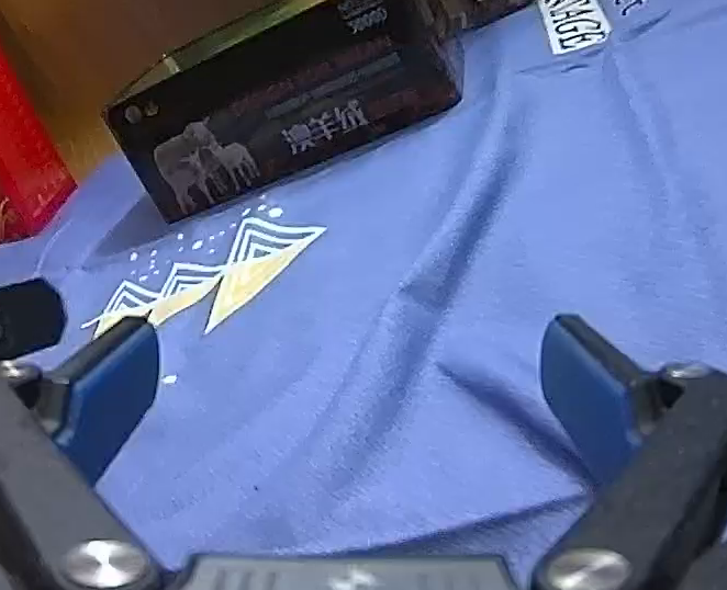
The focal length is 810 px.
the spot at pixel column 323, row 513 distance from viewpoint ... 9.2 inches
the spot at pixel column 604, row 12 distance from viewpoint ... 16.9 inches
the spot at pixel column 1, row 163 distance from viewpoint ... 24.3 inches
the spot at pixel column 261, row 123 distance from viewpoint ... 17.9 inches
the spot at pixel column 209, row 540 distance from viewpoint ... 9.7 inches
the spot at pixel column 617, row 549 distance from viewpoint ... 2.5 inches
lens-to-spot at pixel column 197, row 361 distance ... 13.5 inches
